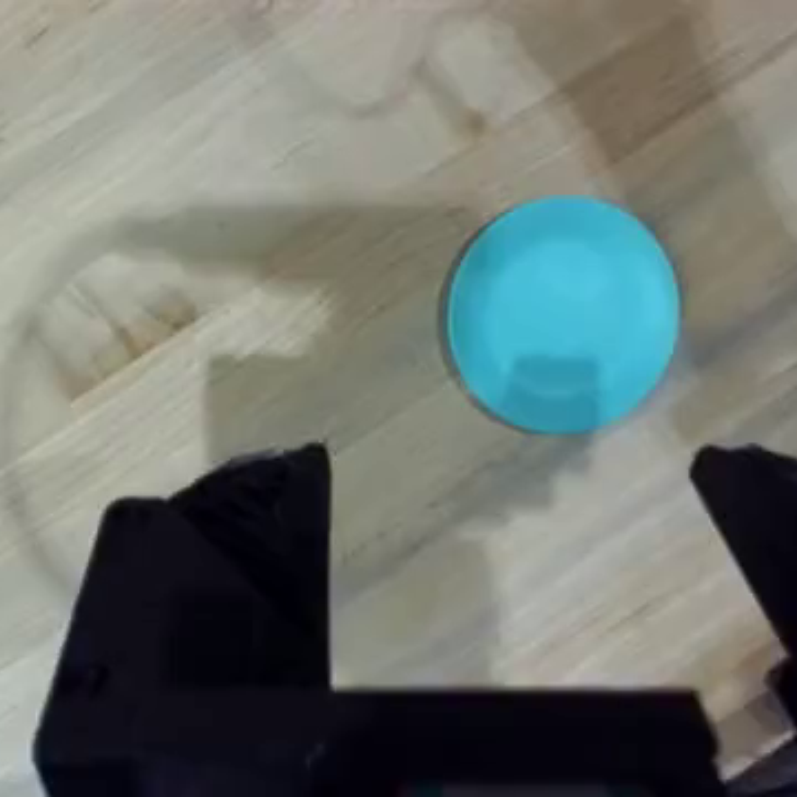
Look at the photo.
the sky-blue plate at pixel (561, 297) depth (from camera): 16 in
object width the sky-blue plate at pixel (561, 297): 5 in
